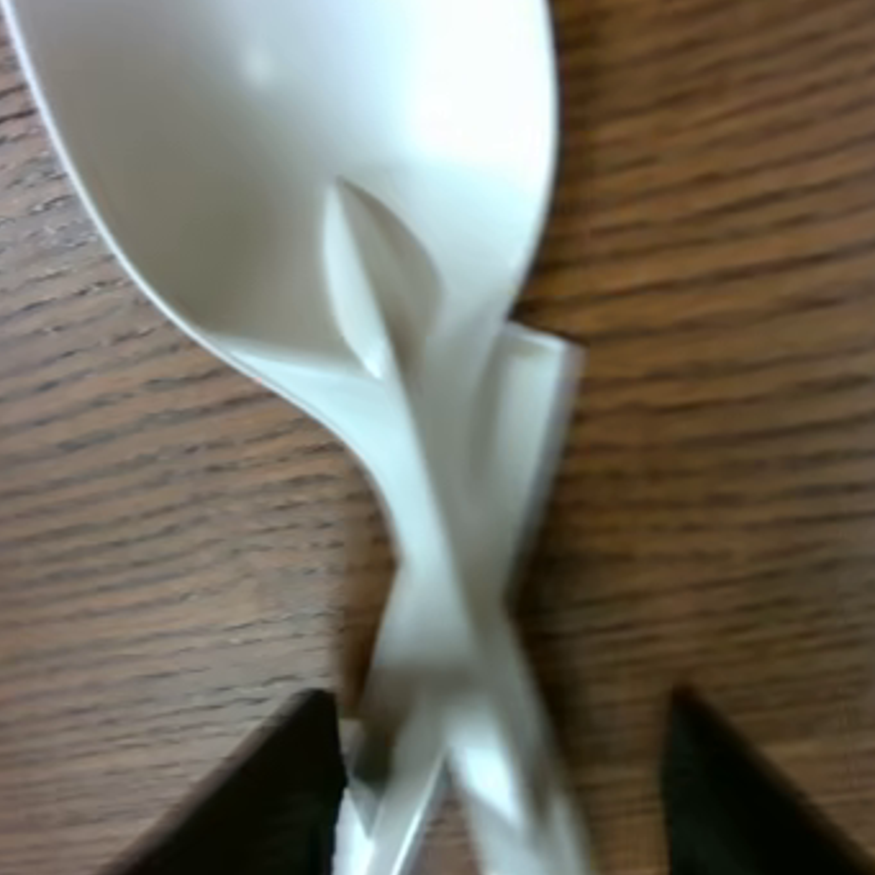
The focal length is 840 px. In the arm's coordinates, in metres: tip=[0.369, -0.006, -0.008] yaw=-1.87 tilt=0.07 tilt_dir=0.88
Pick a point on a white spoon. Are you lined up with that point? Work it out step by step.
White spoon: pixel (298, 109)
Where the gripper would land: (499, 730)
Error right in the picture ≈ -0.017 m
Error up in the picture ≈ 0.067 m
Picture right, in the arm's axes = (cos(yaw), sin(yaw)) = (cos(-1.87), sin(-1.87)) = (-0.295, -0.956)
Picture up, in the arm's axes = (-sin(yaw), cos(yaw)) = (0.956, -0.295)
Move = error right * picture right + error up * picture up = -0.017 * (-0.295, -0.956) + 0.067 * (0.956, -0.295) = (0.069, -0.004) m
Target = tip + move = (0.369, -0.006) + (0.069, -0.004) = (0.438, -0.010) m
Length of the move = sqrt(0.069^2 + (-0.004)^2) = 0.069 m
Lined up (within 0.02 m)? 0.069 >= 0.02, so no
